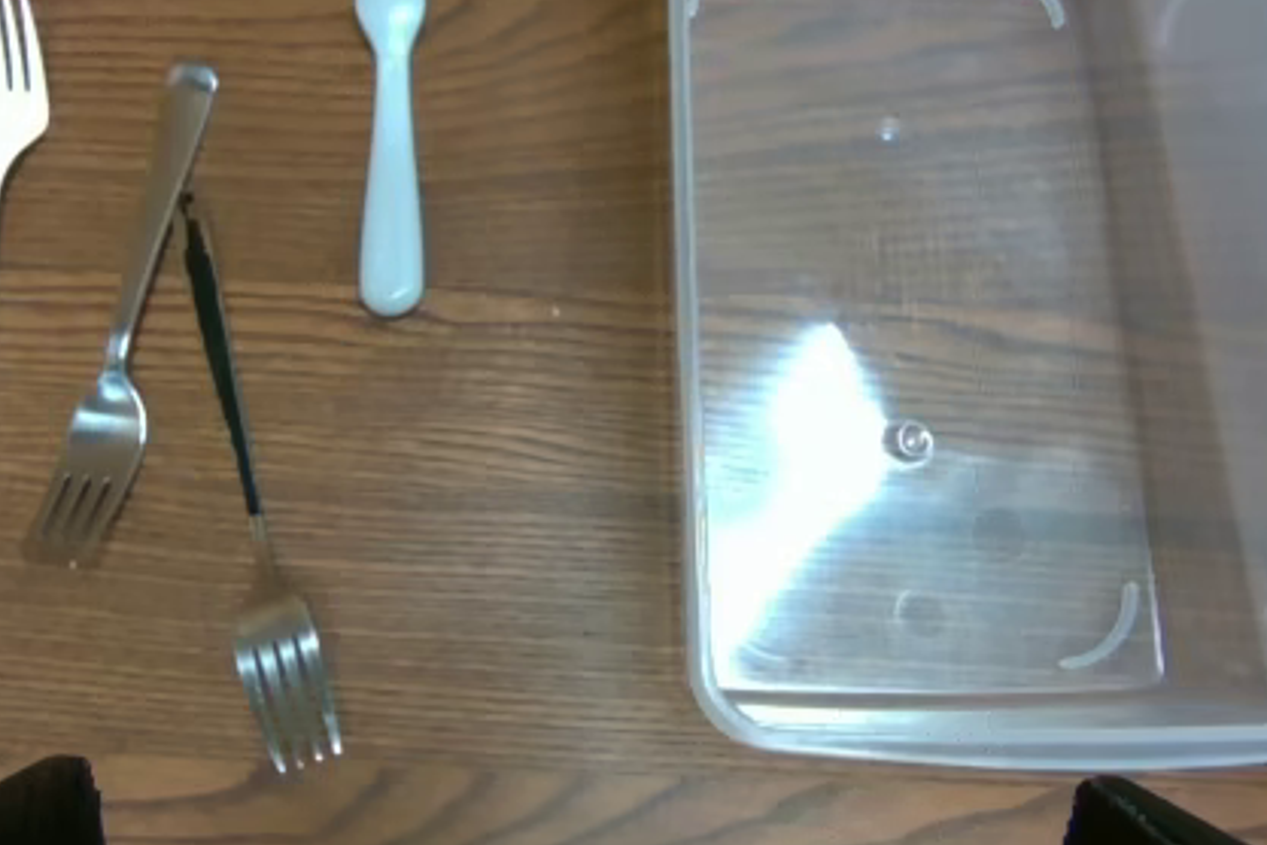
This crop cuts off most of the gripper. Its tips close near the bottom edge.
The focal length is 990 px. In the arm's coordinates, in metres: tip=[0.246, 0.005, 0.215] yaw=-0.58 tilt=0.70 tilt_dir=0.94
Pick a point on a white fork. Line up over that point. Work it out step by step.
White fork: at (7, 50)
Spot straight below the gripper: (549, 738)
Gap right in the picture ≈ -0.203 m
Gap up in the picture ≈ 0.241 m
Picture right, in the arm's axes = (cos(yaw), sin(yaw)) = (cos(-0.58), sin(-0.58)) = (0.836, -0.548)
Picture up, in the arm's axes = (-sin(yaw), cos(yaw)) = (0.548, 0.836)
Move = gap right × picture right + gap up × picture up = -0.203 × (0.836, -0.548) + 0.241 × (0.548, 0.836) = (-0.038, 0.313) m
Target = tip + move = (0.246, 0.005) + (-0.038, 0.313) = (0.208, 0.318) m
Length of the move = √((-0.038)² + 0.313²) = 0.315 m
Lined up before moving (within 0.02 m)? 0.315 ≥ 0.02, so no
